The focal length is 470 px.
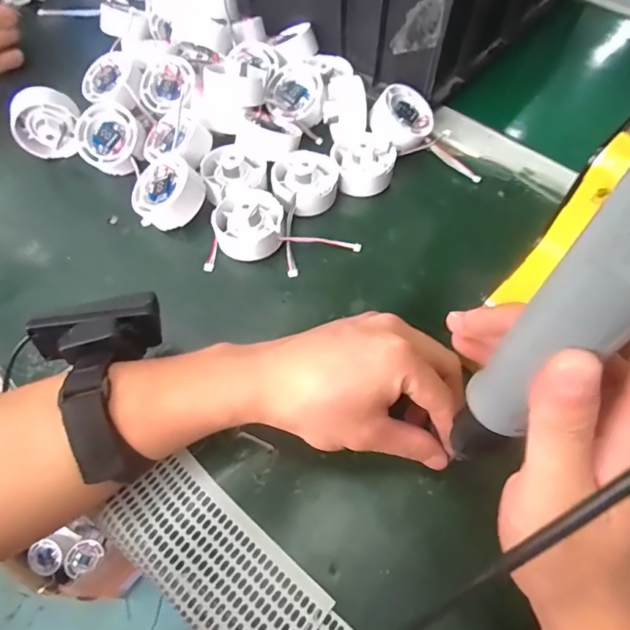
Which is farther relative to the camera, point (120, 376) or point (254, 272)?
point (254, 272)

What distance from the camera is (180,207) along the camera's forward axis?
1.185 ft

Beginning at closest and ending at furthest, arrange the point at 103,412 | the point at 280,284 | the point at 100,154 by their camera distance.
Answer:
the point at 103,412
the point at 280,284
the point at 100,154

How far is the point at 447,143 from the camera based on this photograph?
43.0 cm

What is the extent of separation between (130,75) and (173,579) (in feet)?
1.364

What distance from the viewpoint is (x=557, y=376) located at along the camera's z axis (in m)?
0.158

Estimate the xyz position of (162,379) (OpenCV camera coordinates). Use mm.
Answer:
(-82, 35, 252)

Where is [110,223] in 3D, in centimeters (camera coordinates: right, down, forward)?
(-17.1, -7.7, 38.9)

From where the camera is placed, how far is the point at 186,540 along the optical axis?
0.261 m

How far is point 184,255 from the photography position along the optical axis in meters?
0.372

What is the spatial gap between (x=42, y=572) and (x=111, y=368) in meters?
0.671

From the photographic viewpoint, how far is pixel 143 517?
26.6 centimetres

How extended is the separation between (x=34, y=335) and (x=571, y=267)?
0.903 ft

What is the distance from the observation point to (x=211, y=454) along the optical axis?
0.287 m

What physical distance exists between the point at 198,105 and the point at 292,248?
16.9 centimetres

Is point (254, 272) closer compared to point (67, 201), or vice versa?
point (254, 272)

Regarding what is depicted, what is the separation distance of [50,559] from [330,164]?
735mm

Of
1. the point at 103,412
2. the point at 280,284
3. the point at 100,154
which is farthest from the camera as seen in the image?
the point at 100,154

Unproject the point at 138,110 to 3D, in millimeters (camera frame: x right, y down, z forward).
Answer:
(-167, -193, 441)

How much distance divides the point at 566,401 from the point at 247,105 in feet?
1.168

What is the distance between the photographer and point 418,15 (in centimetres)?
39.4

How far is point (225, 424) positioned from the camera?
247mm

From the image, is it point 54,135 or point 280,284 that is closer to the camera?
point 280,284
